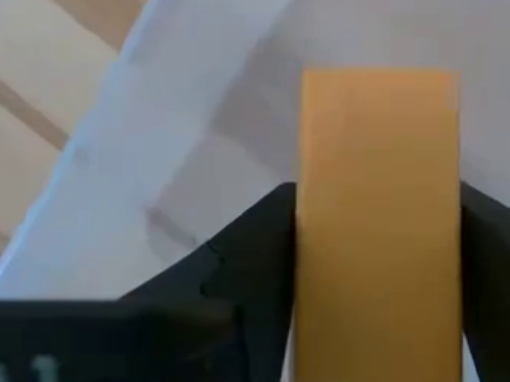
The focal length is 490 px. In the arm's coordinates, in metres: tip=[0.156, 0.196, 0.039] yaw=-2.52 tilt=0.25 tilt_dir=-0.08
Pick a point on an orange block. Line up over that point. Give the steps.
Orange block: at (380, 208)
Spot straight below the gripper: (370, 204)
Gap right in the picture ~ 0.004 m
Gap up in the picture ~ 0.007 m
Picture right, in the arm's axes = (cos(yaw), sin(yaw)) = (cos(-2.52), sin(-2.52)) = (-0.813, -0.582)
Picture up, in the arm's axes = (-sin(yaw), cos(yaw)) = (0.582, -0.813)
Move = gap right * picture right + gap up * picture up = 0.004 * (-0.813, -0.582) + 0.007 * (0.582, -0.813) = (0.001, -0.008) m
Target = tip + move = (0.156, 0.196) + (0.001, -0.008) = (0.157, 0.188) m
Distance to move = sqrt(0.001**2 + (-0.008)**2) = 0.008 m
Lined up already (within 0.02 m)? 0.008 < 0.02, so yes
